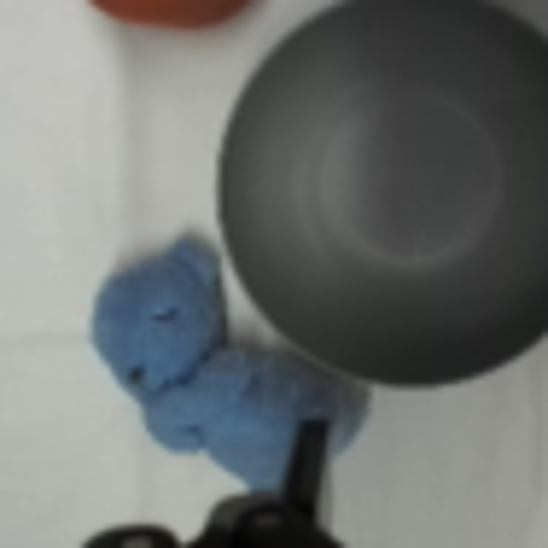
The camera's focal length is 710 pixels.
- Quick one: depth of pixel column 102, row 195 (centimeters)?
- 39.8 centimeters
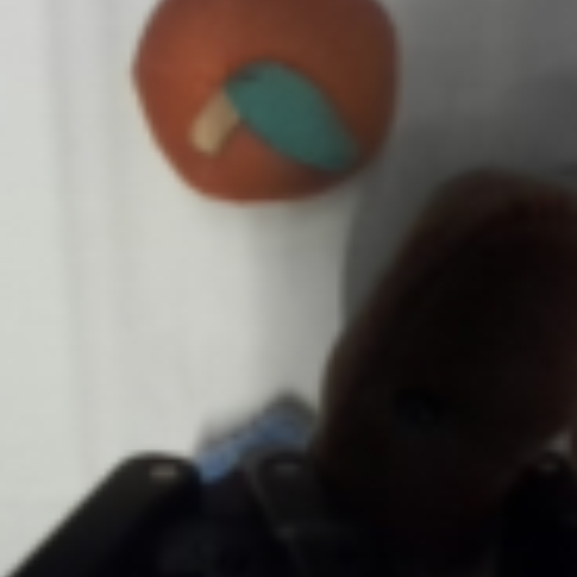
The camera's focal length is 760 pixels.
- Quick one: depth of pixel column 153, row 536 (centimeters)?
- 10.5 centimeters
